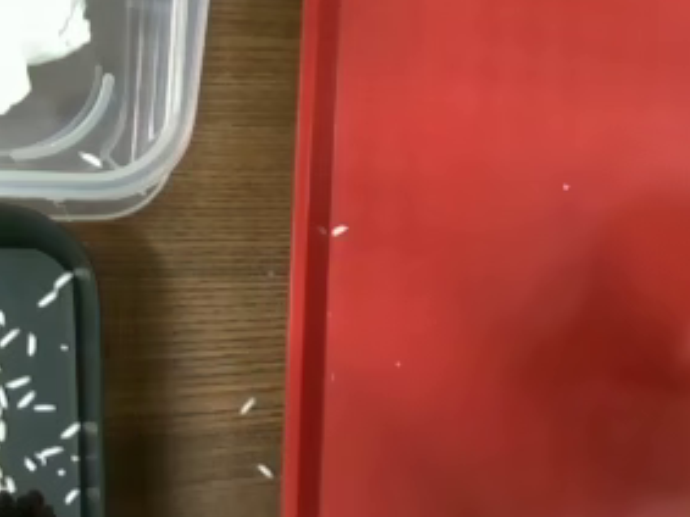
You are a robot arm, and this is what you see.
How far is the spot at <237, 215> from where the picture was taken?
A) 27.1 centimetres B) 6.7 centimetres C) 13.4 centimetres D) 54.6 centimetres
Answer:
A
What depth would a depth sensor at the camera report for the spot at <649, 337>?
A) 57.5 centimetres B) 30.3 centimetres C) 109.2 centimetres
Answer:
B
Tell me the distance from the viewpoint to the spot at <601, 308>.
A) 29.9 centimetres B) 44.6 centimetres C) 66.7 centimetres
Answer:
A
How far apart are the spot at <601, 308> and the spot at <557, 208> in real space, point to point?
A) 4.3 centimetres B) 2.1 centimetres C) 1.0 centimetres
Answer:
A
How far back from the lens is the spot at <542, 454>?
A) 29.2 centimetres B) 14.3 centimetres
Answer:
A
